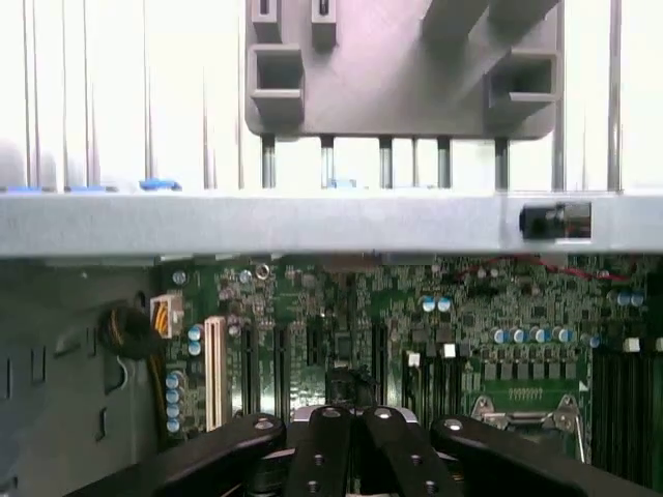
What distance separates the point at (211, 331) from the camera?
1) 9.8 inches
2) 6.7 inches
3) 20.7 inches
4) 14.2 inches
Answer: 1
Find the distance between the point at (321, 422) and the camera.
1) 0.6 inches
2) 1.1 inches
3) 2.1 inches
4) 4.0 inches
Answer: 4
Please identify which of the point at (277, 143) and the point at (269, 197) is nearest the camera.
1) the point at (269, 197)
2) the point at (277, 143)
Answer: 1
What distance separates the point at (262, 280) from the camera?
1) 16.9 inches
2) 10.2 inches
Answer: 2
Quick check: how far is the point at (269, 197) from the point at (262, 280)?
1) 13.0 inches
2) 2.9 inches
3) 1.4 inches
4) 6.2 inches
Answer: 4
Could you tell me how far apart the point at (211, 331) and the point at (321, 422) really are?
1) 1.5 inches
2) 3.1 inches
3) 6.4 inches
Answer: 3
